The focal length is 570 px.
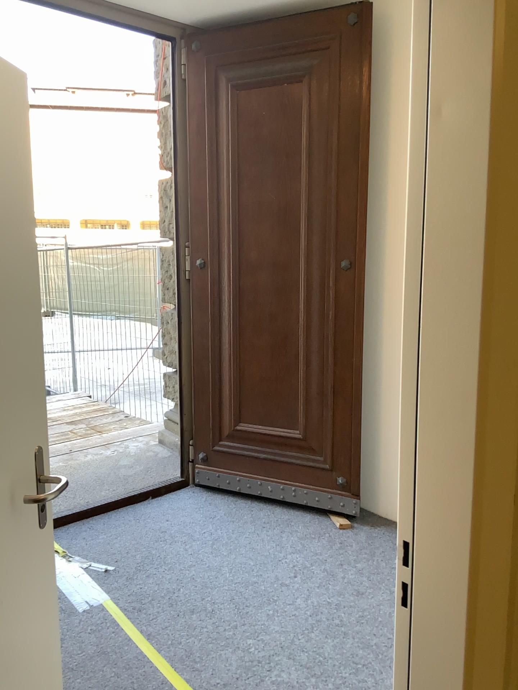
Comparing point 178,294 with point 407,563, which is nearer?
point 407,563

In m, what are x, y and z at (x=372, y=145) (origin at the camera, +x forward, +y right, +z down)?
(3.27, 0.65, -1.10)

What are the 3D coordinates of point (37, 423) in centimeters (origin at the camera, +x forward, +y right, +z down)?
(138, -53, 21)

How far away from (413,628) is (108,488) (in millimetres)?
3055

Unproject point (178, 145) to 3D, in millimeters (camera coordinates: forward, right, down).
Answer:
(3570, -497, -1197)

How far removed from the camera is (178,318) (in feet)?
12.4

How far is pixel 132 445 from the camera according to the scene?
4.62 metres

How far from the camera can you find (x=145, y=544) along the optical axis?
10.2ft

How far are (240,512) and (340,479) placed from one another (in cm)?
65

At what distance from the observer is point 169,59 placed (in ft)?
11.5

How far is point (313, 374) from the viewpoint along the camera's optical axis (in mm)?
3352

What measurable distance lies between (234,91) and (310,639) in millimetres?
2886

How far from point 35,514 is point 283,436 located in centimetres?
223

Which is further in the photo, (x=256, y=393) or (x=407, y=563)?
(x=256, y=393)

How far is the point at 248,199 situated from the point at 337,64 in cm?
87

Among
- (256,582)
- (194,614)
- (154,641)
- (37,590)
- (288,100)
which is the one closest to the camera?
(37,590)

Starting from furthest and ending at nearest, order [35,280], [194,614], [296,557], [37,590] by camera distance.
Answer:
[296,557]
[194,614]
[37,590]
[35,280]

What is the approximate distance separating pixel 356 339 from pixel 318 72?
1.48 metres

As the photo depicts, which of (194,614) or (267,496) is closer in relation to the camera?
(194,614)

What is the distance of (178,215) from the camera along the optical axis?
3631mm

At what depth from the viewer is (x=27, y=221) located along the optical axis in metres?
1.34

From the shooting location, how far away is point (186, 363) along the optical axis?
380 cm

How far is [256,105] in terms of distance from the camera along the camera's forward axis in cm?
332
